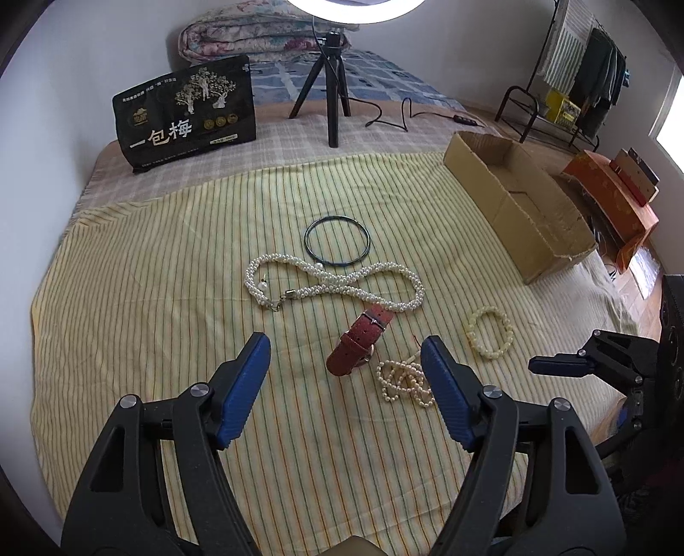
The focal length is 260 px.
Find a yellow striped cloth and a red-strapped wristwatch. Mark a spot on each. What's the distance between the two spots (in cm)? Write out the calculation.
Yellow striped cloth: at (143, 302), depth ~ 21.0 cm
Red-strapped wristwatch: at (355, 348), depth ~ 17.0 cm
Offset in the image plane ~ 21.0 cm
Depth offset = 21.0 - 17.0 = 4.0 cm
Total distance = sqrt(offset in the image plane**2 + depth offset**2) = sqrt(21.0**2 + 4.0**2) = 21.4 cm
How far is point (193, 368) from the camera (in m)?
0.189
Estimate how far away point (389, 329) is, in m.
0.232
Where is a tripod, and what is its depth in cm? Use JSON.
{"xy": [331, 58], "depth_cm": 32.3}
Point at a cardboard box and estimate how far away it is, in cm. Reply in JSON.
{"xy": [556, 244], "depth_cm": 32.1}
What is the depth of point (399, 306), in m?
0.238
